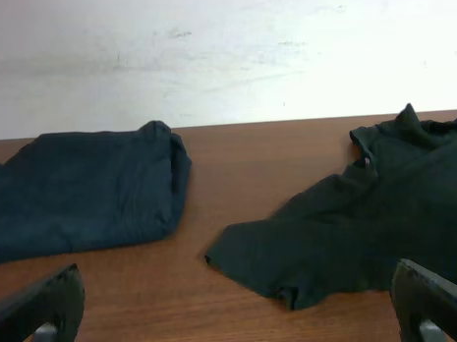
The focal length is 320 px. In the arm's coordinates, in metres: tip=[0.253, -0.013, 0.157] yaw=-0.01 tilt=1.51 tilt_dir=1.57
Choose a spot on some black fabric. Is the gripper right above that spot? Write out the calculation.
Black fabric: pixel (86, 193)
Where the gripper would land: below the image
Error right in the image ≈ -0.183 m
Error up in the image ≈ 0.239 m
Image right, in the arm's axes = (cos(yaw), sin(yaw)) = (cos(-0.01), sin(-0.01)) = (1.000, -0.010)
Image up, in the arm's axes = (-sin(yaw), cos(yaw)) = (0.010, 1.000)
Move = error right × image right + error up × image up = -0.183 × (1.000, -0.010) + 0.239 × (0.010, 1.000) = (-0.181, 0.241) m
Target = tip + move = (0.253, -0.013) + (-0.181, 0.241) = (0.072, 0.228) m
Length of the move = √((-0.181)² + 0.241²) = 0.301 m
Lined up (within 0.02 m)? 0.301 ≥ 0.02, so no
